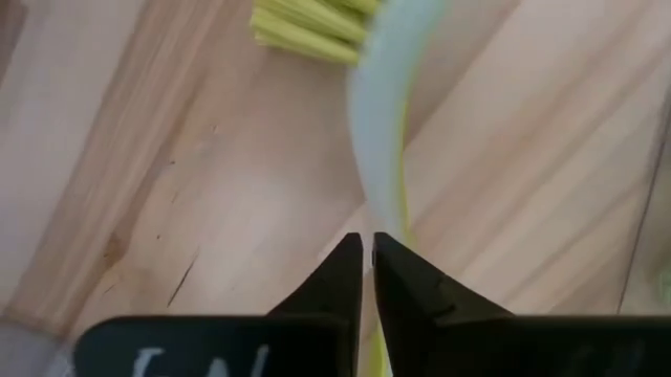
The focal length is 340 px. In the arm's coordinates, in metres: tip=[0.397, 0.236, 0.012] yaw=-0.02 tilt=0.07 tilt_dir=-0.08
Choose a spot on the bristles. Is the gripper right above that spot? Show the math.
Bristles: pixel (304, 25)
Spot straight below the gripper: (360, 220)
Error right in the picture ≈ -0.018 m
Error up in the picture ≈ 0.068 m
Picture right, in the arm's axes = (cos(yaw), sin(yaw)) = (cos(-0.02), sin(-0.02)) = (1.000, -0.020)
Picture up, in the arm's axes = (-sin(yaw), cos(yaw)) = (0.020, 1.000)
Move = error right × picture right + error up × picture up = -0.018 × (1.000, -0.020) + 0.068 × (0.020, 1.000) = (-0.017, 0.068) m
Target = tip + move = (0.397, 0.236) + (-0.017, 0.068) = (0.380, 0.304) m
Distance to move = √((-0.017)² + 0.068²) = 0.070 m
Lined up (within 0.02 m)? 0.070 ≥ 0.02, so no
